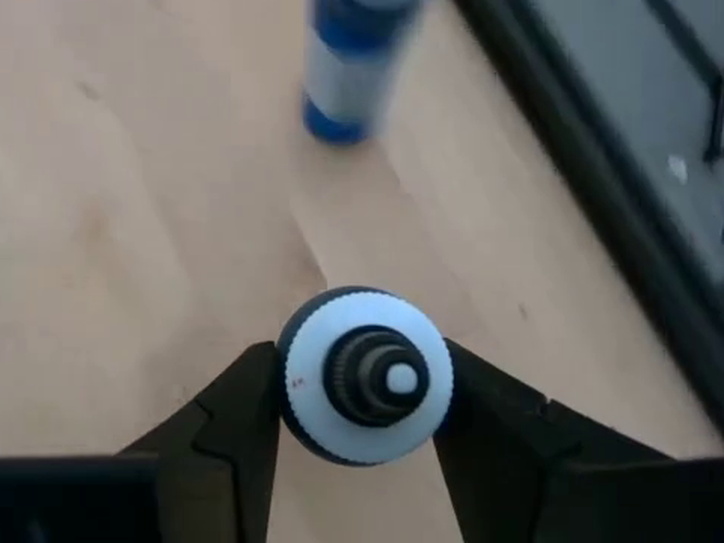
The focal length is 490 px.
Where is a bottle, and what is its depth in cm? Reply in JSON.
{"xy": [358, 29], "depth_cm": 13.9}
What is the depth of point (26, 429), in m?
0.17
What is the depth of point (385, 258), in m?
0.19
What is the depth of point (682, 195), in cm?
19.1
